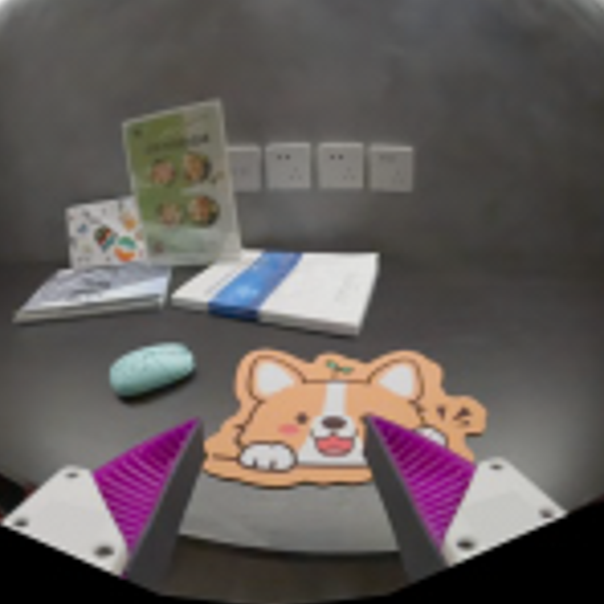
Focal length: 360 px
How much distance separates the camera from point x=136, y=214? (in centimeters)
approximately 71.8 centimeters
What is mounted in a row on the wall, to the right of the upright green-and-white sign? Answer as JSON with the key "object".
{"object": "wall sockets"}
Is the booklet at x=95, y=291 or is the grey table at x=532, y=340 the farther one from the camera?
the booklet
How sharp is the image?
Rather blurry and low-resolution
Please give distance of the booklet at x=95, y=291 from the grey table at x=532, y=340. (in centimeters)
approximately 74.2 centimeters
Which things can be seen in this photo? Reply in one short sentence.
A cartoon corgi mat, a teal computer mouse or similar rounded object, some books or booklets, a green-and-white upright sign, wall sockets and two purple-and-grey gripper fingers are in view.
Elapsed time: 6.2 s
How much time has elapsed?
6.2 seconds
